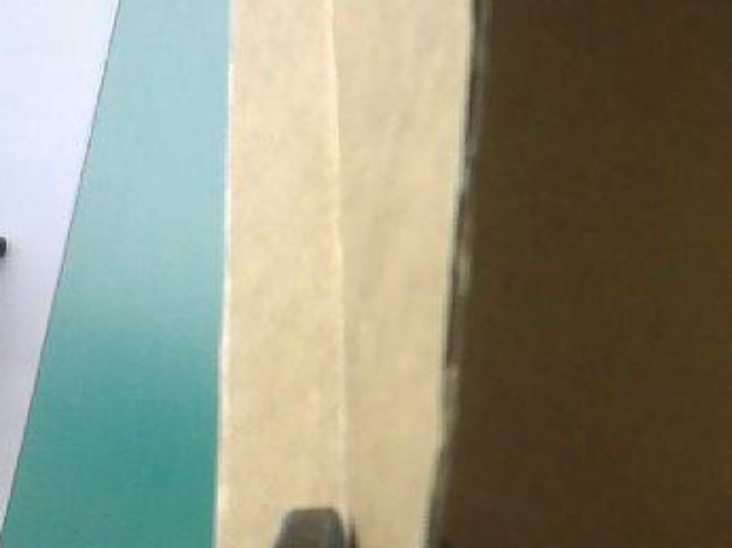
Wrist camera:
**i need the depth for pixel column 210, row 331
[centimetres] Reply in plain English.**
From where the picture was taken, pixel column 210, row 331 is about 42 centimetres away.

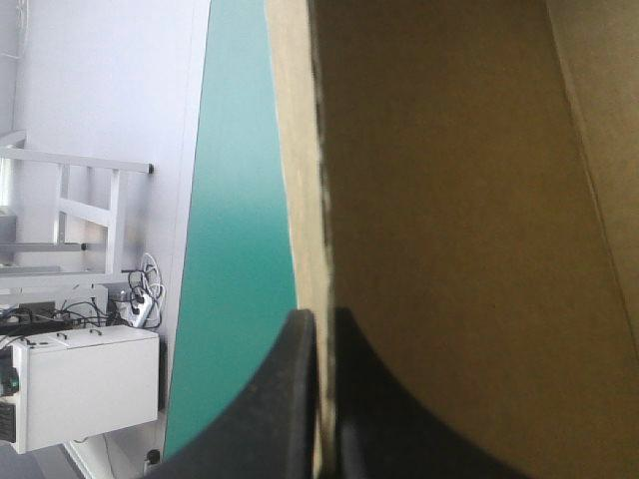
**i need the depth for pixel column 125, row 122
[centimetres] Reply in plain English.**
From where the picture was taken, pixel column 125, row 122 is about 243 centimetres away.

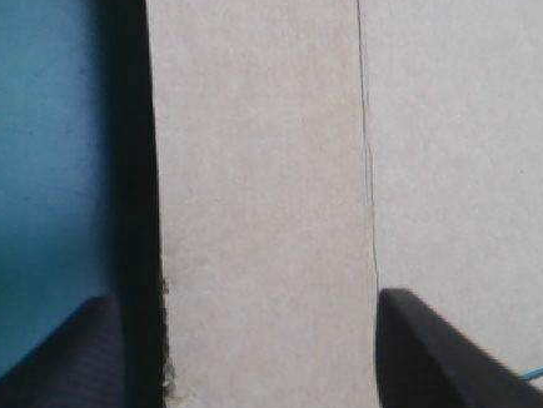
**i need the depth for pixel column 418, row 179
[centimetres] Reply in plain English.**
From where the picture was taken, pixel column 418, row 179 is about 25 centimetres away.

